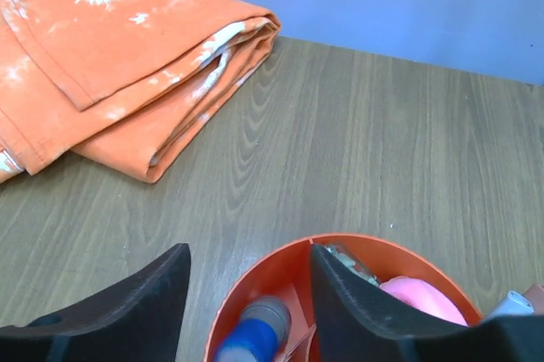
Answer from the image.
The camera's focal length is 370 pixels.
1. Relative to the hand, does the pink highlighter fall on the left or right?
right
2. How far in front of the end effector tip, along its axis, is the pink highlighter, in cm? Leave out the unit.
0.6
